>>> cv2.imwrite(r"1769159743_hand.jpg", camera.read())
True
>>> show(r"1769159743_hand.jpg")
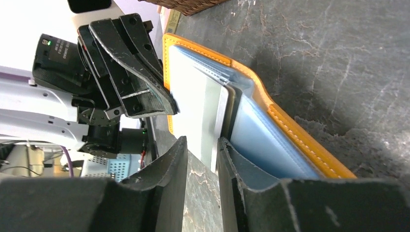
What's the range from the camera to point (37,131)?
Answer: approximately 15 inches
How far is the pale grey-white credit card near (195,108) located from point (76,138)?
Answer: approximately 14 inches
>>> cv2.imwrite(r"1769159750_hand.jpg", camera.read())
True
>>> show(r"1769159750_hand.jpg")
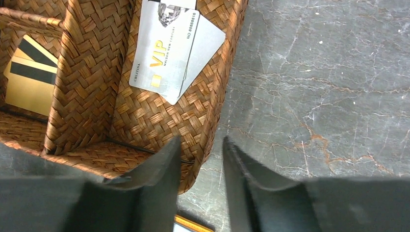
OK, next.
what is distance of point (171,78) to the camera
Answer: approximately 8 inches
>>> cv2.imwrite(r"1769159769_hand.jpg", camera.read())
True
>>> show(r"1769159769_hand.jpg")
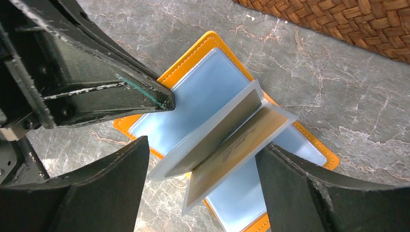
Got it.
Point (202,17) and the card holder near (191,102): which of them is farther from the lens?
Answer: point (202,17)
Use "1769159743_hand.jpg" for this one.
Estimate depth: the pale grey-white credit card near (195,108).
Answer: approximately 6 inches
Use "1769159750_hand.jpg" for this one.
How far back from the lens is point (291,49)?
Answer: approximately 8 inches
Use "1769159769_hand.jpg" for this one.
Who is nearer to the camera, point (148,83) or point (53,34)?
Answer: point (53,34)
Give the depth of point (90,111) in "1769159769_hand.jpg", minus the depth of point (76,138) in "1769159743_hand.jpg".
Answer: -11 inches
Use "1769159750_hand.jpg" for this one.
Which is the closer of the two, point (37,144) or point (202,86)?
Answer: point (37,144)
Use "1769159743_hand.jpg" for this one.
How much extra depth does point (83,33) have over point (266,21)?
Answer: approximately 2 inches
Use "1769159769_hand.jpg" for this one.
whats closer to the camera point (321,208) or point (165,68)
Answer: point (321,208)
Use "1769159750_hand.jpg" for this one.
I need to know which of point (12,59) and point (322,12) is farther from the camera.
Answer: point (12,59)
